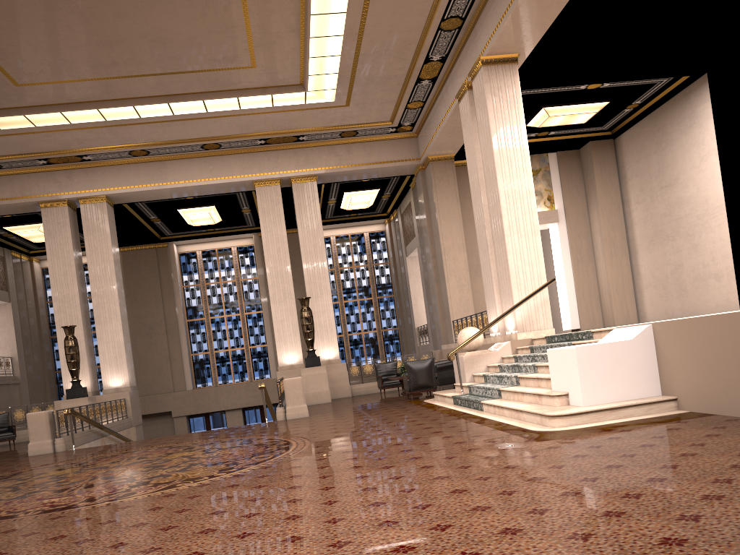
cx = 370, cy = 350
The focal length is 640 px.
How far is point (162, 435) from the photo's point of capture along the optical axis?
24.2m

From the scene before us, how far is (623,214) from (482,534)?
17.2 metres

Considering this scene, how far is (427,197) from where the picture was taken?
18.4m

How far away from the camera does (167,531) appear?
14.2 ft

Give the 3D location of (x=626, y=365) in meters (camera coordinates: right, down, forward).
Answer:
(2.85, 0.16, 7.08)

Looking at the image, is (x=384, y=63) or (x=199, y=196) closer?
(x=384, y=63)

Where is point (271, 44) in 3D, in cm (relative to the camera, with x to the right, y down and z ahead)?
(-196, -609, 1266)

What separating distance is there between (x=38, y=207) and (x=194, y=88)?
6.59 metres

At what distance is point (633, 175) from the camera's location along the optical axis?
698 inches

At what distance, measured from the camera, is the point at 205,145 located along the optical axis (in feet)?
56.1

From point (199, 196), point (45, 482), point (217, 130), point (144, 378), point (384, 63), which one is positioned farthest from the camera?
point (144, 378)

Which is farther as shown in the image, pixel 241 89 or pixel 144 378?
pixel 144 378

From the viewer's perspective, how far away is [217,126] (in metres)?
16.1

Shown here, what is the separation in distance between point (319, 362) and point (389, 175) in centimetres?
639

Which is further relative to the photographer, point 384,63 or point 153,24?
point 384,63

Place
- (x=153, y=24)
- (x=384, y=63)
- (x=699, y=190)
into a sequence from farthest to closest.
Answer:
(x=699, y=190) → (x=384, y=63) → (x=153, y=24)

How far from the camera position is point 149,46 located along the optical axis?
478 inches

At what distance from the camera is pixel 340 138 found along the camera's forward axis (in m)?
17.9

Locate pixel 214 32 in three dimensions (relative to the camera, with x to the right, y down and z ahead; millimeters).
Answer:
(-2922, -5974, 11945)

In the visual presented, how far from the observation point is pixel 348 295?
25517mm

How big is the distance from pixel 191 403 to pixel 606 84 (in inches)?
677

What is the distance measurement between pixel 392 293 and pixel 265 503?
69.7 ft

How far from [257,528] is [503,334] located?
9.69 metres
